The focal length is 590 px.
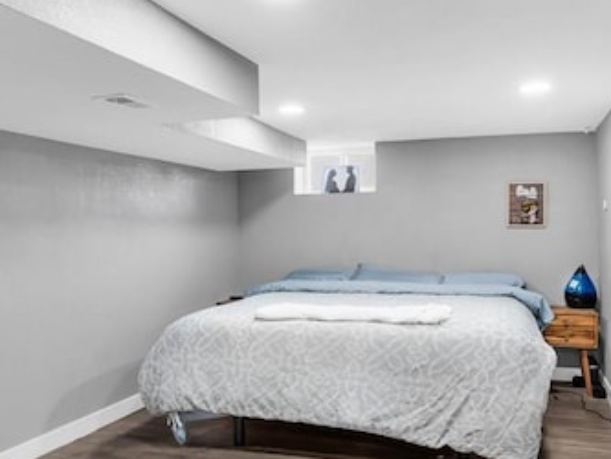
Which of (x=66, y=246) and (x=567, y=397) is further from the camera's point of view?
(x=567, y=397)

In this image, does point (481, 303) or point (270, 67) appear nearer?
point (270, 67)

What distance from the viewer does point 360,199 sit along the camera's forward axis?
5782 mm

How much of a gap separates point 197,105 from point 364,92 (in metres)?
1.21

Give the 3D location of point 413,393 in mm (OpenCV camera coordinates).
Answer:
(584, 883, 3151)

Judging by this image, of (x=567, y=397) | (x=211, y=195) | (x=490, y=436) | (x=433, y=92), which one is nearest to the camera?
(x=490, y=436)

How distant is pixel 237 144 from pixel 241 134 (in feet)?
0.35

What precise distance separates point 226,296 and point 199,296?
545 mm

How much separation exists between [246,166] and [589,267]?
10.3 feet

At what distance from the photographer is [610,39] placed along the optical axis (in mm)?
2591

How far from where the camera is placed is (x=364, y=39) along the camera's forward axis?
2617 mm

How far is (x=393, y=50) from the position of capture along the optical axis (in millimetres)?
2770

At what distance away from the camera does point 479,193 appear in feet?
17.6

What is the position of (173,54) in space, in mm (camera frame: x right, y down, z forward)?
(-511, -681, 2324)

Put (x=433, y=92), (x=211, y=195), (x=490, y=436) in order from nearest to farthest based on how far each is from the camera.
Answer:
(x=490, y=436)
(x=433, y=92)
(x=211, y=195)

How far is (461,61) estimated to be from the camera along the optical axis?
9.68 feet

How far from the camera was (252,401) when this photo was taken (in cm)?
343

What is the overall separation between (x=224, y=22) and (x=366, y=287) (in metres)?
2.95

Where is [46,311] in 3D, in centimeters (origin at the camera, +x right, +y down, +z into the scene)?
(-160, 51, 371)

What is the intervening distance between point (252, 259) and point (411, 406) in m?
3.29

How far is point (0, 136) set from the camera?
11.3 feet

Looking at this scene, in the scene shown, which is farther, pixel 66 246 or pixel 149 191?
pixel 149 191

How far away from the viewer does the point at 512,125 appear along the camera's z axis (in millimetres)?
4733
